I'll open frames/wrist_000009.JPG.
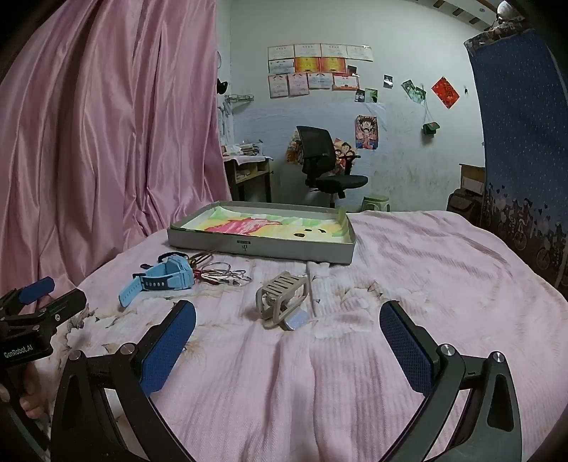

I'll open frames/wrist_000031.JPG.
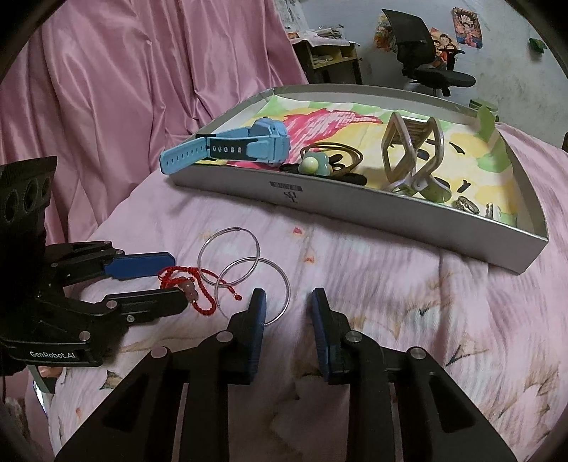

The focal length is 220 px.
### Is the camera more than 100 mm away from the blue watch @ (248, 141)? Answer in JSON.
{"answer": true}

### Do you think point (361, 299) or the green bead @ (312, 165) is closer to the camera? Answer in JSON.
{"answer": "point (361, 299)"}

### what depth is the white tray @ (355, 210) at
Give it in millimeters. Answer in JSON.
{"answer_mm": 121}

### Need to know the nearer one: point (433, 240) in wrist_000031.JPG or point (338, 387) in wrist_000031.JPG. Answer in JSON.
{"answer": "point (338, 387) in wrist_000031.JPG"}

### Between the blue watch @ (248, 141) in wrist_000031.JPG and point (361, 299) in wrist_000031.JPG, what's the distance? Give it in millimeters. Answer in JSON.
{"answer_mm": 137}

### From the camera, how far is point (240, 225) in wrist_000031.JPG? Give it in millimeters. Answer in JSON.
{"answer_mm": 148}

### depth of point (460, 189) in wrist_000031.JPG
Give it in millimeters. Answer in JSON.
{"answer_mm": 129}

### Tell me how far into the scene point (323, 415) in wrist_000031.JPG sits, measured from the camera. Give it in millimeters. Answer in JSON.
{"answer_mm": 68}

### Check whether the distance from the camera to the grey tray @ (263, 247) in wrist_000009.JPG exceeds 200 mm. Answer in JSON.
{"answer": true}

